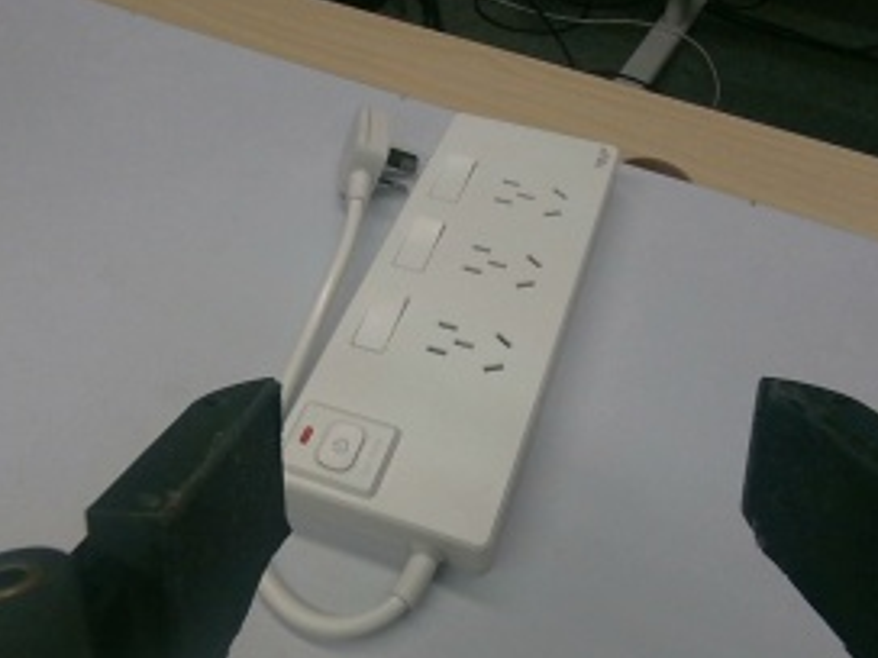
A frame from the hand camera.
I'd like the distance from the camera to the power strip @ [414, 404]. 26.2 cm
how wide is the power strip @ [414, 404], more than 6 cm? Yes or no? Yes
